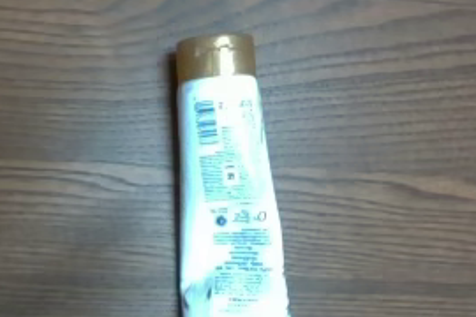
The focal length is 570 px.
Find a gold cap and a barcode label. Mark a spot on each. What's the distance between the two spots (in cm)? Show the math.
Gold cap: at (217, 55), depth: about 33.1 cm
Barcode label: at (205, 108), depth: about 33.0 cm
Difference in the image plane: about 3.1 cm
Depth difference = 33.1 - 33.0 = 0.1 cm
Straight-line distance = sqrt(difference in the image plane^2 + depth difference^2) = sqrt(3.1^2 + 0.1^2) = 3.1 cm
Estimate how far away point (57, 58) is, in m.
0.363
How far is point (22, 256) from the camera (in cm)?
35.7
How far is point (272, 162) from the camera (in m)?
0.378
